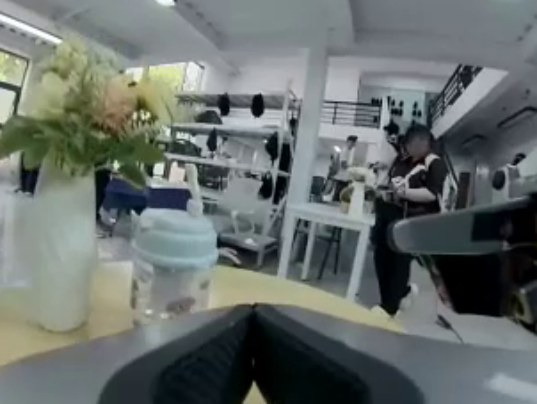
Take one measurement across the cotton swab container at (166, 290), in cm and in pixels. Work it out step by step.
Real size ≈ 8.6 cm
Opposite edges: (133, 265), (215, 268)
Apparent size = sqrt((215 - 133)^2 + (268 - 265)^2) = 82 px
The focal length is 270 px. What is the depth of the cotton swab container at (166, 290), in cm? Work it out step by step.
Distance from the camera = focal length * real size / apparent size = 270 * 8.6 / 82 = 28.3 cm
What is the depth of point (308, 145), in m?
3.236
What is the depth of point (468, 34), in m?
2.475
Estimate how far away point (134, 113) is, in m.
0.249
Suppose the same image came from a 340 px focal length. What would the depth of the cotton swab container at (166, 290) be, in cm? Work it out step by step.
Distance from the camera = focal length * real size / apparent size = 340 * 8.6 / 82 = 35.7 cm
